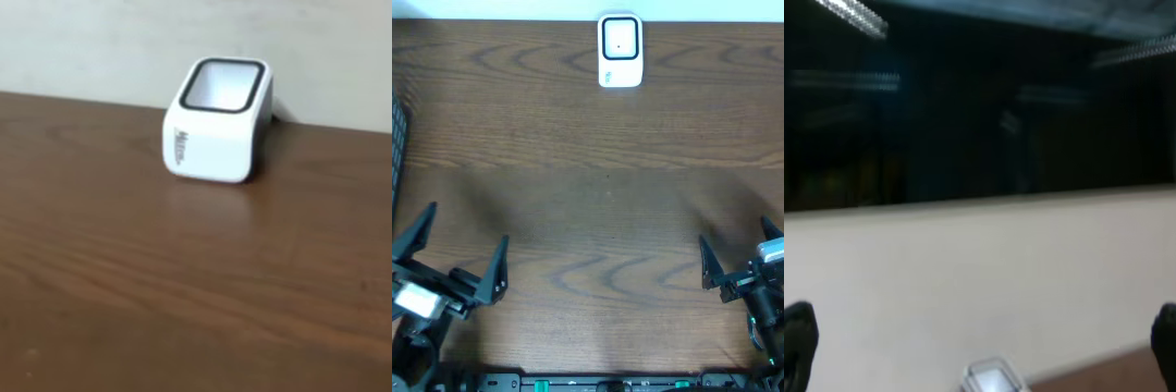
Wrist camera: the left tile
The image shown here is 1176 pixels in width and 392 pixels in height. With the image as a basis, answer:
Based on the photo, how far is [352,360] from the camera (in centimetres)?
30.6

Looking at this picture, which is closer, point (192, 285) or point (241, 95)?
point (192, 285)

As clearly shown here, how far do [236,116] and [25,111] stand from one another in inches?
13.40

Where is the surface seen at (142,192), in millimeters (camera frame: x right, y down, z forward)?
(-48, -3, 499)

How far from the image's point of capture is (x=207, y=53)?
2.035 ft

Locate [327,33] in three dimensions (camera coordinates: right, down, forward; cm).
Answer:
(14.1, -17.3, 55.3)

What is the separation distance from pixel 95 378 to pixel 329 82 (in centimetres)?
41.0

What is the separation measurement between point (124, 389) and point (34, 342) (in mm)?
73

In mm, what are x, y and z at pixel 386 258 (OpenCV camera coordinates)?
(145, 47, 387)

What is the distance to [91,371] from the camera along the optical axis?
315 millimetres

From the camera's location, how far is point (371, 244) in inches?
15.87

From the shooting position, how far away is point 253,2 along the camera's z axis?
0.569 meters

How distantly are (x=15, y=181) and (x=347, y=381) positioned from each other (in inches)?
14.71

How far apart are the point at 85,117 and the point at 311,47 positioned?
286 millimetres

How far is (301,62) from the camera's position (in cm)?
58.0

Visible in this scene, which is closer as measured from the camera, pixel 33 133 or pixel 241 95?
pixel 241 95

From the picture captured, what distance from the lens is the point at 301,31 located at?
22.19 inches

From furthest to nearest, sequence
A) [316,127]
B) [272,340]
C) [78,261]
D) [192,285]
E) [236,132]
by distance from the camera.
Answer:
1. [316,127]
2. [236,132]
3. [78,261]
4. [192,285]
5. [272,340]

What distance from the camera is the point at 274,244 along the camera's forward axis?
412 mm

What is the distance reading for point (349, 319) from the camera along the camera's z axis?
33.4cm

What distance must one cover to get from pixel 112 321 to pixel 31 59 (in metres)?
0.487

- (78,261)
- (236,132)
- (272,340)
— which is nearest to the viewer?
(272,340)

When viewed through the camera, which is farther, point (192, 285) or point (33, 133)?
point (33, 133)
